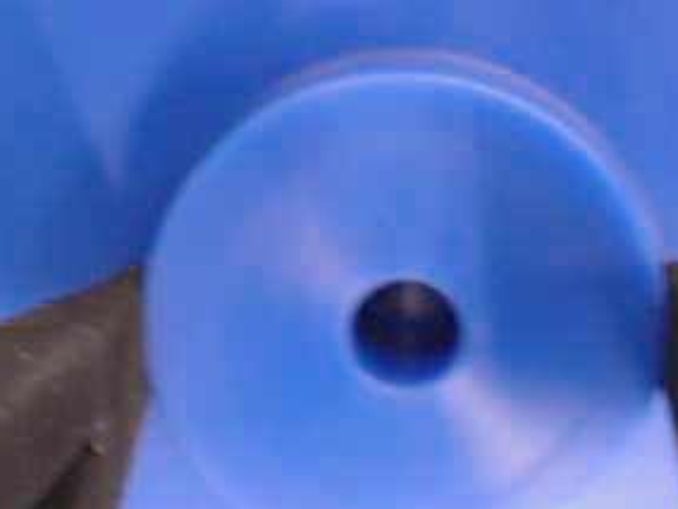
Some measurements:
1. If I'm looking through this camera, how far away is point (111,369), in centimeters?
Close to 15.5 centimeters.
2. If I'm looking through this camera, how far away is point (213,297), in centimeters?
Close to 15.6 centimeters.
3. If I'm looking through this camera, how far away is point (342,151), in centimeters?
Close to 15.0 centimeters.
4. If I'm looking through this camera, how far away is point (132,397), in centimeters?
Close to 16.3 centimeters.
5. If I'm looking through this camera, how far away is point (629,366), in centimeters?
Close to 15.6 centimeters.
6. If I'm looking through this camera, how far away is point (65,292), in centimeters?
Close to 17.5 centimeters.
